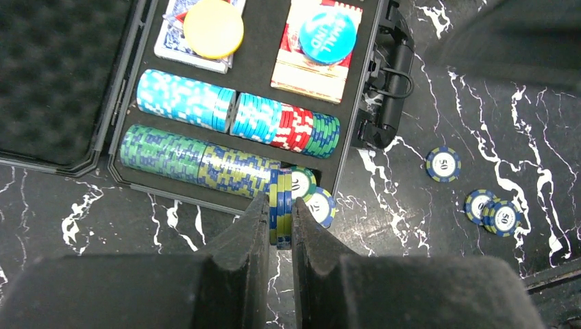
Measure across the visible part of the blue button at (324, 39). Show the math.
Real span ≈ 5.0 cm
Edges: (304, 52), (352, 22)
Span in pixels = √((352 - 304)² + (52 - 22)²) = 57 px
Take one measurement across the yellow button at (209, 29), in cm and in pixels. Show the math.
Real span ≈ 5.0 cm
Edges: (183, 29), (243, 29)
Span in pixels = 243 - 183 = 60 px
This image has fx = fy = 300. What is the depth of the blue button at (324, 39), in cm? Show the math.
Distance = focal length × real span / span in pixels = 300 × 5.0 / 57 = 26.3 cm
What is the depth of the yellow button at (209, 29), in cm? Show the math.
Distance = focal length × real span / span in pixels = 300 × 5.0 / 60 = 25.0 cm
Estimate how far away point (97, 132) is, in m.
0.262
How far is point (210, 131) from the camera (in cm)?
26.6
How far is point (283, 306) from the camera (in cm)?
31.5
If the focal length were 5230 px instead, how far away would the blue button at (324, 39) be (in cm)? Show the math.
Distance = focal length × real span / span in pixels = 5230 × 5.0 / 57 = 458.8 cm
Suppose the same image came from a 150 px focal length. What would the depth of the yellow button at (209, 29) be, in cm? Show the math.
Distance = focal length × real span / span in pixels = 150 × 5.0 / 60 = 12.5 cm
